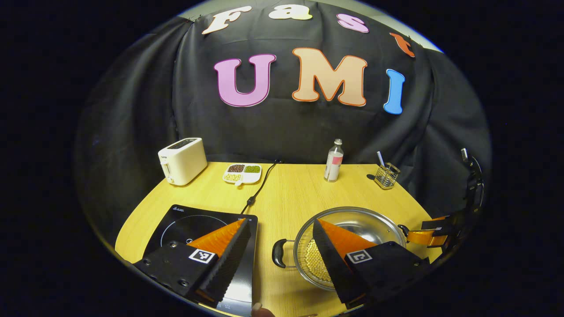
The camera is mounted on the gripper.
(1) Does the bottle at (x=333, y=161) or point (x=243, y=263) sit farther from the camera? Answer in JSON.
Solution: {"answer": "bottle at (x=333, y=161)"}
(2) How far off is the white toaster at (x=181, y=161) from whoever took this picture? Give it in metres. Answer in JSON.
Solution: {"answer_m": 0.439}
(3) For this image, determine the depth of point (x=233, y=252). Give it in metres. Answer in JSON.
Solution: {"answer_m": 0.087}
